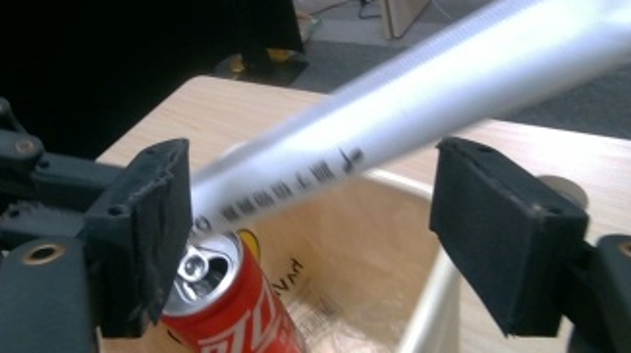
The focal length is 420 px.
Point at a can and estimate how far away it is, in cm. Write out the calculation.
Pixel: (226, 317)
Edge pixels: (188, 344), (272, 293)
Size in the image = √((272 - 188)² + (344 - 293)²) = 98 px
Actual size ≈ 4.9 cm
Distance = focal length · actual size / size in the image = 420 · 4.9 / 98 = 21.0 cm
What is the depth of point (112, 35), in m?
1.319
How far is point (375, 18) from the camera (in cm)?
200.9
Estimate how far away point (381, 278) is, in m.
0.292
